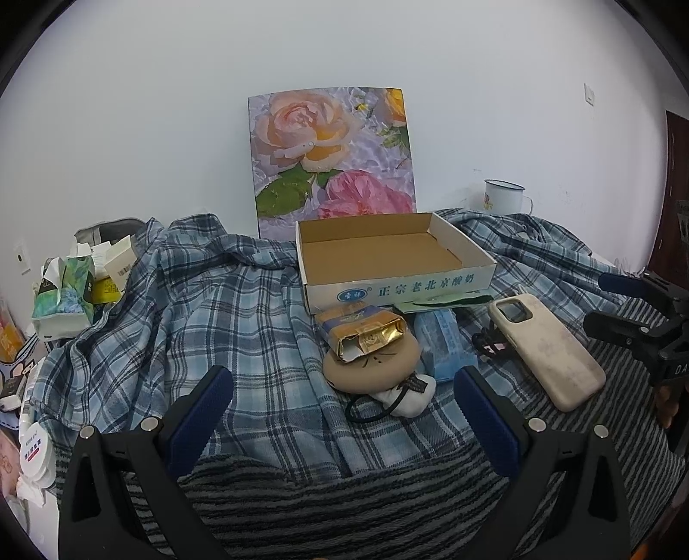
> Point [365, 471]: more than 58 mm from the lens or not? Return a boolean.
true
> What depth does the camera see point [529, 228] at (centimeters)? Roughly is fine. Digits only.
48
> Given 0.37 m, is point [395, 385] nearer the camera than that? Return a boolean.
true
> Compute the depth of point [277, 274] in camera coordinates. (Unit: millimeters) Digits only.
370
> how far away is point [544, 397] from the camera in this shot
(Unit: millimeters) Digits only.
160
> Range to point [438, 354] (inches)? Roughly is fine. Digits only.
8
